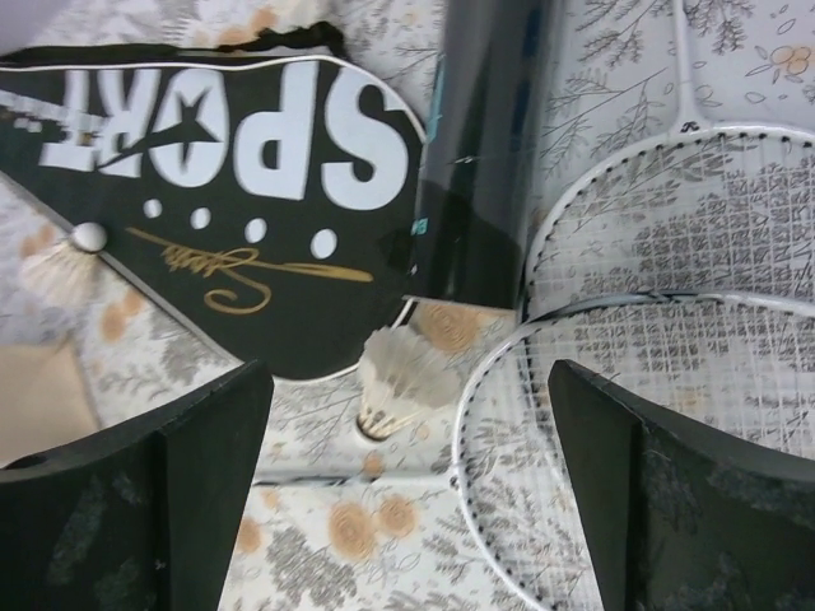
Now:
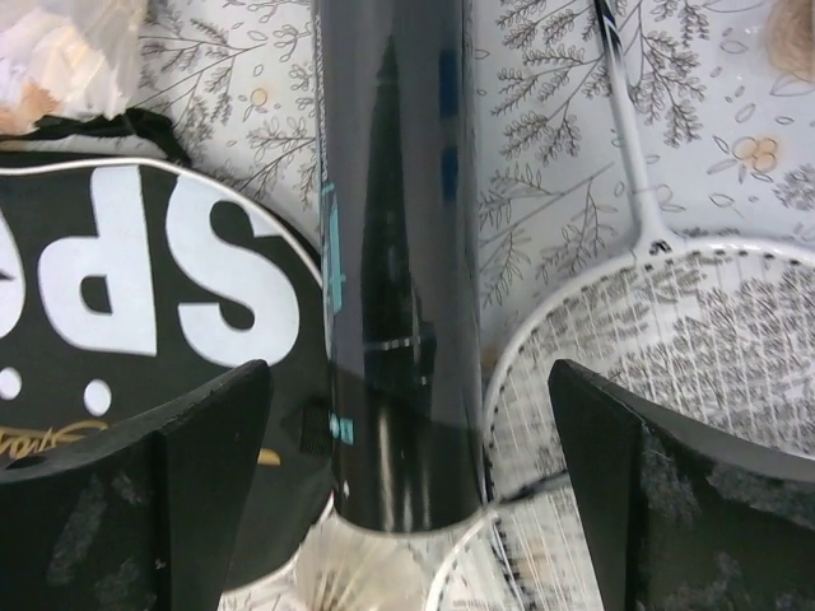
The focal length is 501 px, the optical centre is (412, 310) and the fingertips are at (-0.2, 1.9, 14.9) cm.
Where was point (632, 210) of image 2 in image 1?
[676, 103]
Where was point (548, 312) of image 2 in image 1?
[593, 178]
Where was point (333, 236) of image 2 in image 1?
[437, 89]
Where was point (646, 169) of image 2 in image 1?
[690, 67]
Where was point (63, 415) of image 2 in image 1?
[230, 242]
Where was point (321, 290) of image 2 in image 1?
[423, 145]
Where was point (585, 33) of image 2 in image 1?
out of view
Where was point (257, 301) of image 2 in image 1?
[379, 159]
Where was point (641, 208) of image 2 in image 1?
[681, 96]
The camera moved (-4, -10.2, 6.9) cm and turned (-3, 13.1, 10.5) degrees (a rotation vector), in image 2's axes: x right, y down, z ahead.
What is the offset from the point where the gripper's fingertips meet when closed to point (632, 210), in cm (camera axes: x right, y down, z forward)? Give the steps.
In image 1: (676, 103)
Lens distortion: small
Without the rotation = (676, 103) rotated by (3, -13.1, -10.5) degrees = (508, 57)
Shift in y = 57 - 210 = -153 px
Pixels from centre = 57 - 310 = -253 px
Depth = (focal length * move down - pixels from centre * move ahead) / shift = (501 * (-10.2) - (-253) * 6.9) / (-153) = (-5110.2 - (-1745.7)) / (-153) = -3364.5 / (-153) = 22.0 cm
Right of the camera = (x - centre x) * depth / focal length = (632 - 412) * 22.0 / 501 = 9.7 cm
Down from the camera = (y - centre y) * depth / focal length = (210 - 310) * 22.0 / 501 = -4.4 cm
Offset = (right, down, depth) - fingertips = (9.7, -4.4, 22.0) - (-0.2, 1.9, 14.9) = (9.9, -6.3, 7.1) cm
Is that point where the fingertips would close? no
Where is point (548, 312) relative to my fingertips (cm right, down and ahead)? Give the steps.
In image 1: (593, 178)
Lens distortion: small
Without the rotation = (593, 178) rotated by (3, -13.1, -10.5) degrees = (446, 137)
Shift in y = 137 - 312 = -175 px
Pixels from centre = 137 - 310 = -173 px
Depth = (focal length * move down - pixels from centre * move ahead) / shift = (501 * (-10.2) - (-173) * 6.9) / (-175) = (-5110.2 - (-1193.7)) / (-175) = -3916.5 / (-175) = 22.4 cm
Right of the camera = (x - centre x) * depth / focal length = (548 - 412) * 22.4 / 501 = 6.1 cm
Down from the camera = (y - centre y) * depth / focal length = (312 - 310) * 22.4 / 501 = 0.1 cm
Offset = (right, down, depth) - fingertips = (6.1, 0.1, 22.4) - (-0.2, 1.9, 14.9) = (6.3, -1.8, 7.5) cm
Is that point where the fingertips would close? no
